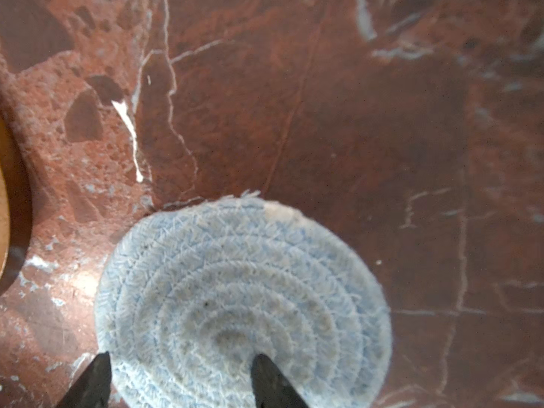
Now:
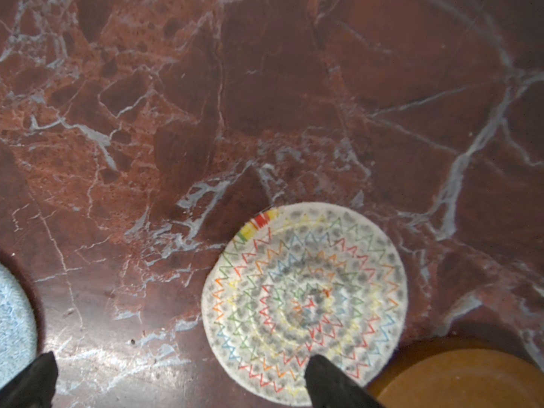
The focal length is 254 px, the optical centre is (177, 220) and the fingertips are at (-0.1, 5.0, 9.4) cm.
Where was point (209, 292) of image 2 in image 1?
out of view
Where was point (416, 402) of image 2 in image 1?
out of view
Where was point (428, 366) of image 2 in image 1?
out of view
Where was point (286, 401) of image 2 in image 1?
out of view
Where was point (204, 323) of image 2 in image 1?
out of view
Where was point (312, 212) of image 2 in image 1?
out of view
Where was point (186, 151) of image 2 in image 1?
out of view
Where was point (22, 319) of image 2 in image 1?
[381, 360]
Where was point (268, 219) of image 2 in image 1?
out of view
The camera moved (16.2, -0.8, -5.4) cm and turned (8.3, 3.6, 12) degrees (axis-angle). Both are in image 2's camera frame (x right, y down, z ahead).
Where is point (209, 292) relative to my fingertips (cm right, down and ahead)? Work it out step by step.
Same point in image 1: out of view, so can't triangulate
Depth: about 13.6 cm
Right of the camera: about 1.7 cm
Down from the camera: about 3.6 cm
From the fingertips = (right, down, depth) - fingertips = (1.7, 3.6, 13.6) - (-0.1, 5.0, 9.4) = (1.8, -1.4, 4.2) cm
Between the fingers? no
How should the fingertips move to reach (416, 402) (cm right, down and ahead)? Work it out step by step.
Same point in image 1: out of view, so can't triangulate
Depth: about 13.6 cm
Right of the camera: about 12.9 cm
Down from the camera: about 9.1 cm
From the fingertips = (right, down, depth) - fingertips = (12.9, 9.1, 13.6) - (-0.1, 5.0, 9.4) = (13.0, 4.1, 4.2) cm
Between the fingers? no
